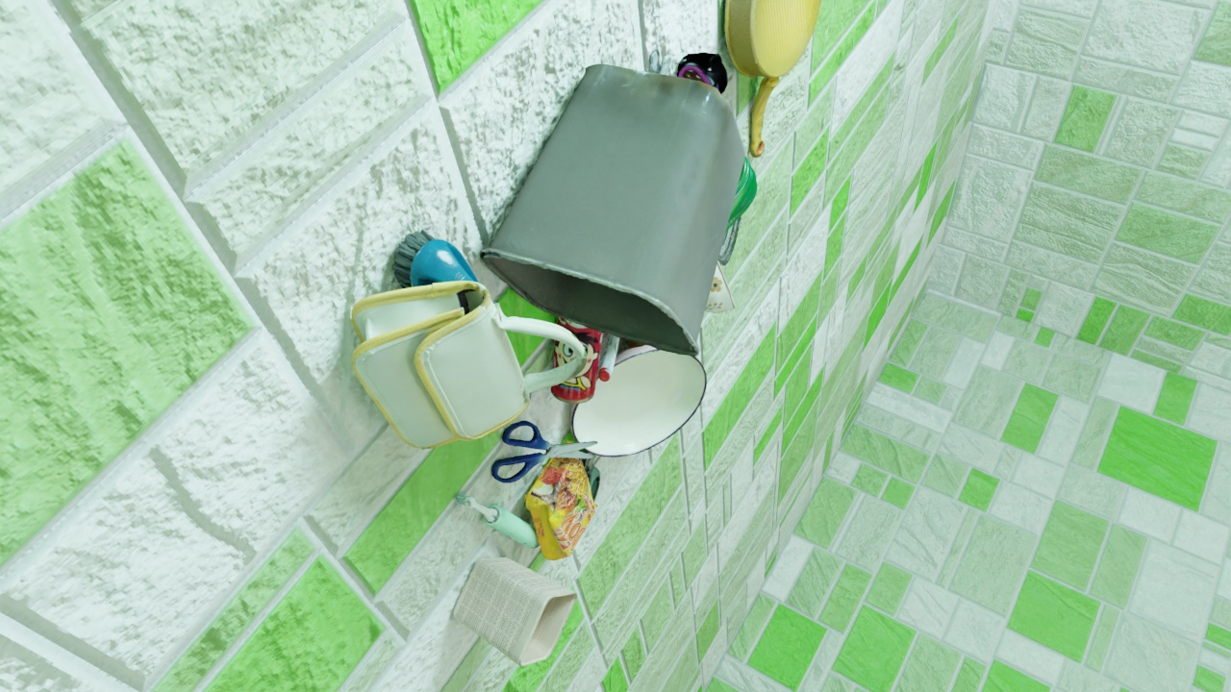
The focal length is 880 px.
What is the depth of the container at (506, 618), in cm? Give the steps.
Edge pixels: (463, 586), (560, 635)
Real span ≈ 13.1 cm
Span in the image = √((560 − 463)² + (635 − 586)²) = 109 px
Distance from the camera = focal length × real span ÷ span in the image = 880 × 13.1 ÷ 109 = 105.8 cm
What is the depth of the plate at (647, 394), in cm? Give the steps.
Edge pixels: (683, 354), (599, 455)
Real span ≈ 17.2 cm
Span in the image = √((683 − 599)² + (455 − 354)²) = 131 px
Distance from the camera = focal length × real span ÷ span in the image = 880 × 17.2 ÷ 131 = 115.5 cm
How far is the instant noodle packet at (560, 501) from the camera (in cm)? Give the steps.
Edge pixels: (560, 456), (560, 559)
Real span ≈ 13.3 cm
Span in the image = 559 − 456 = 103 px
Distance from the camera = focal length × real span ÷ span in the image = 880 × 13.3 ÷ 103 = 113.6 cm
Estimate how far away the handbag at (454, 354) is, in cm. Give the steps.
Edge pixels: (352, 366), (584, 366)
Real span ≈ 19.5 cm
Span in the image = 584 − 352 = 232 px
Distance from the camera = focal length × real span ÷ span in the image = 880 × 19.5 ÷ 232 = 74.0 cm
